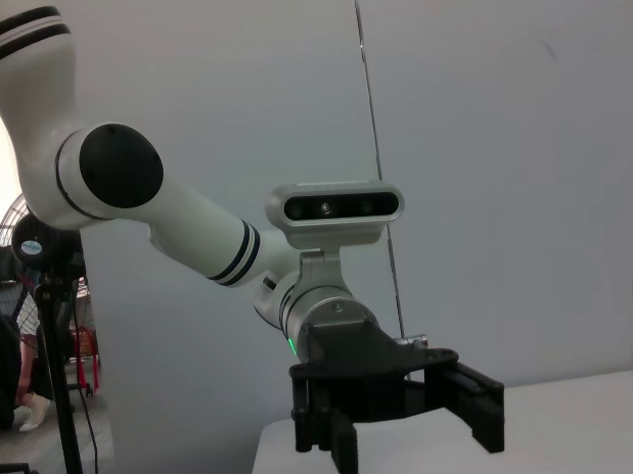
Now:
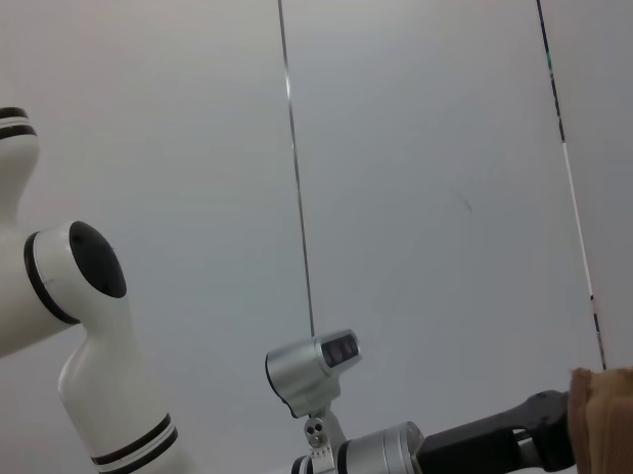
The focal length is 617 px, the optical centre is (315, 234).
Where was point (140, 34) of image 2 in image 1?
out of view
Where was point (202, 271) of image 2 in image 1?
[272, 145]
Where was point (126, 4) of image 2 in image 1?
out of view
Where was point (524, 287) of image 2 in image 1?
[613, 139]
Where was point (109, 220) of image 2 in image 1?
[178, 100]
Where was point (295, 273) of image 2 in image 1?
[364, 141]
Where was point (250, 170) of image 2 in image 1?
[311, 35]
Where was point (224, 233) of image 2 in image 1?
[290, 105]
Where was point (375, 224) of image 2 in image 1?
[448, 82]
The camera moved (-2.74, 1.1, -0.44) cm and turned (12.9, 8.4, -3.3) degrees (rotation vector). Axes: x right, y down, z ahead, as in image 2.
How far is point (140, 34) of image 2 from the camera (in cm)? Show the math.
Same point in image 1: out of view, so can't triangulate
Estimated depth ~ 81.8 cm
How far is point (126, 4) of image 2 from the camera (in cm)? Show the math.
Same point in image 1: out of view, so can't triangulate
Estimated depth ~ 82.0 cm
